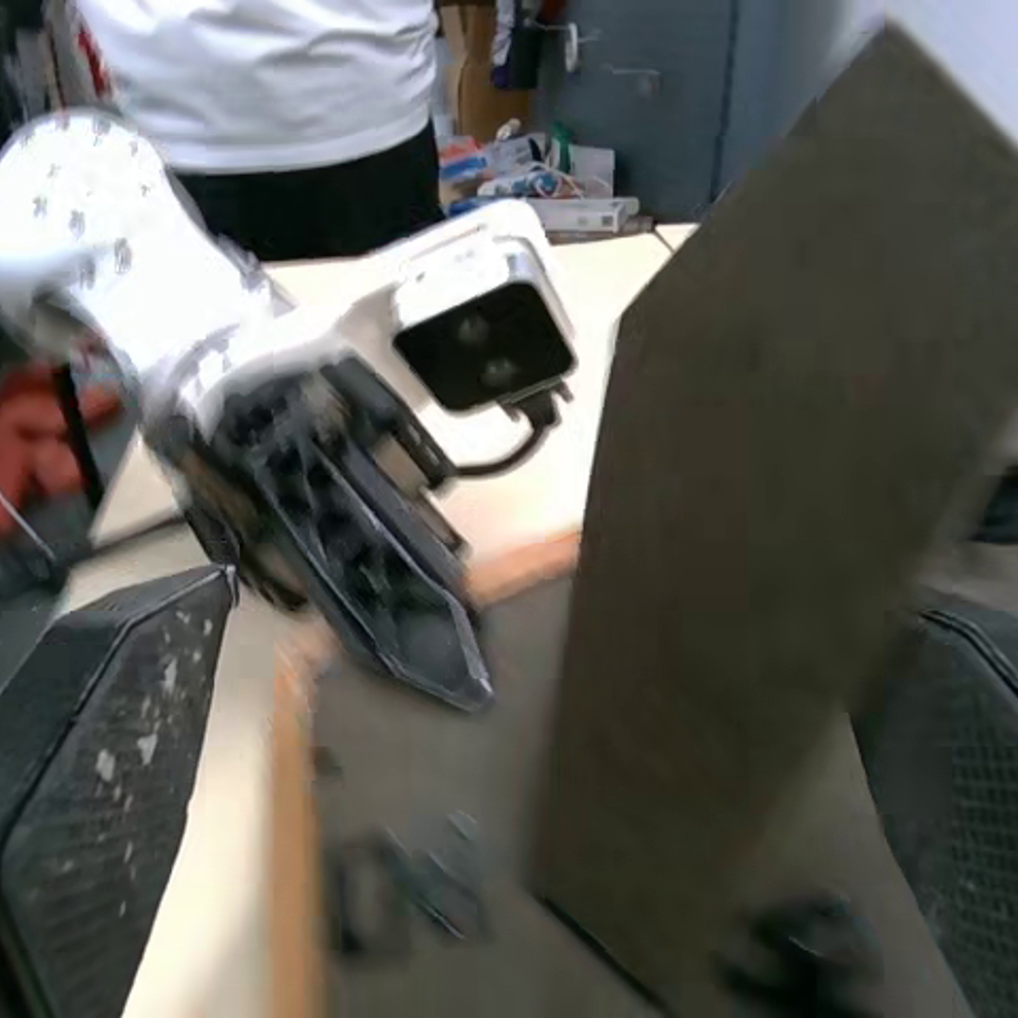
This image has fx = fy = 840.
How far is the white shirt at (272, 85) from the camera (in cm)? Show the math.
Actual size ≈ 31.0 cm
Opposite edges: (113, 85), (431, 85)
Size in pixels = 431 - 113 = 318 px
Depth = focal length · actual size / size in pixels = 840 · 31.0 / 318 = 81.9 cm
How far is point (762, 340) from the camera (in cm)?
8.7
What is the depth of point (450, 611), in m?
0.17
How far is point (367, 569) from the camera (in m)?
0.17
